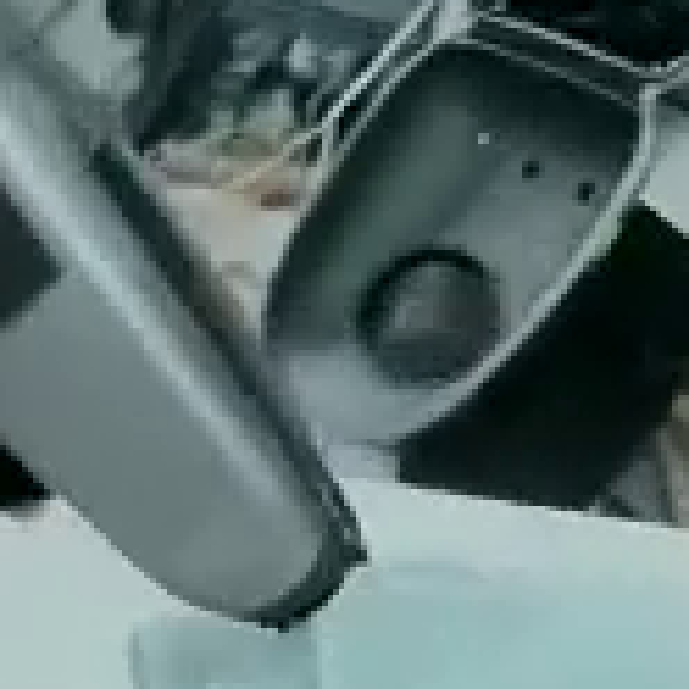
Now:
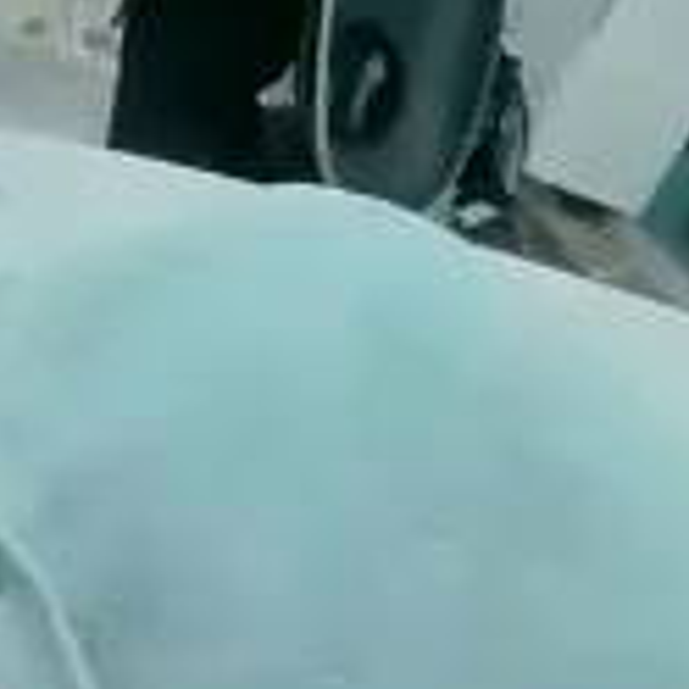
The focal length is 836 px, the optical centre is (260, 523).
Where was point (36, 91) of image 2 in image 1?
hidden
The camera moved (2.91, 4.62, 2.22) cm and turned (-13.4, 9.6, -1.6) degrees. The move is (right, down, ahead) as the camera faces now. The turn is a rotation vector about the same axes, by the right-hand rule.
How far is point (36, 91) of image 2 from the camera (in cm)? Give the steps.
Same point in image 1: hidden, so can't triangulate
Estimated depth ≈ 229.5 cm
